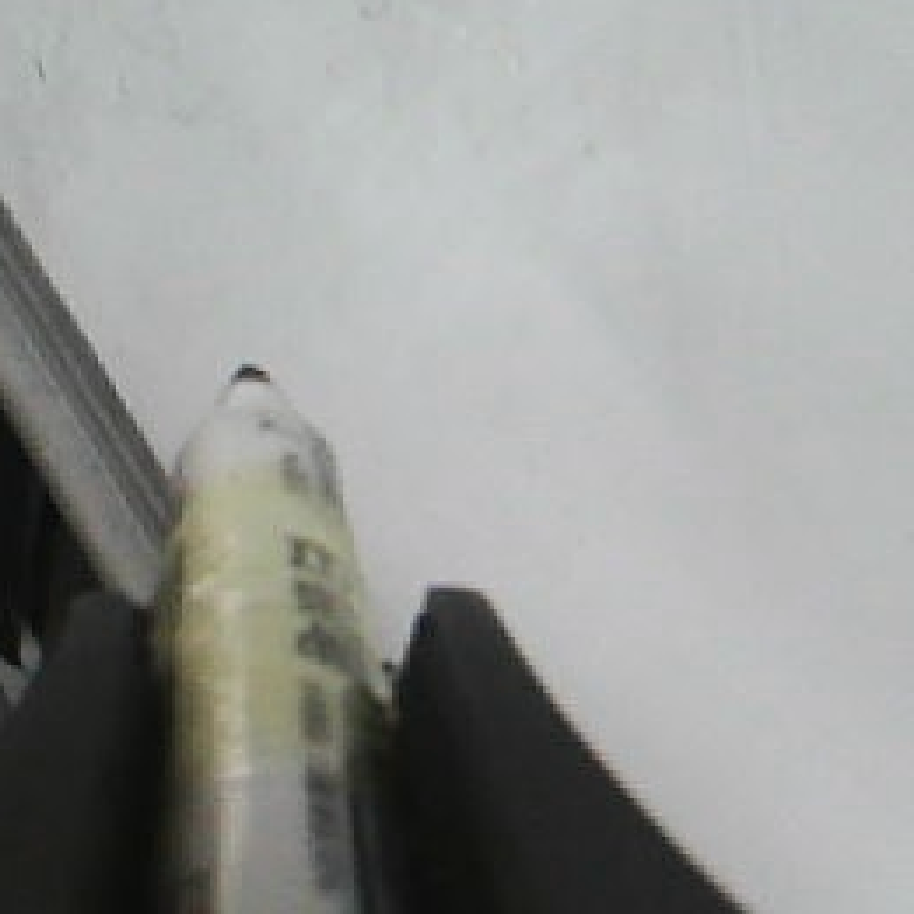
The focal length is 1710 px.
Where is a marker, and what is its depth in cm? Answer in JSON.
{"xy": [264, 653], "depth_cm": 10.8}
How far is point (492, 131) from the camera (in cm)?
26.6
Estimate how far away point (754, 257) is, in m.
0.243
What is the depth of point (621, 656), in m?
0.247
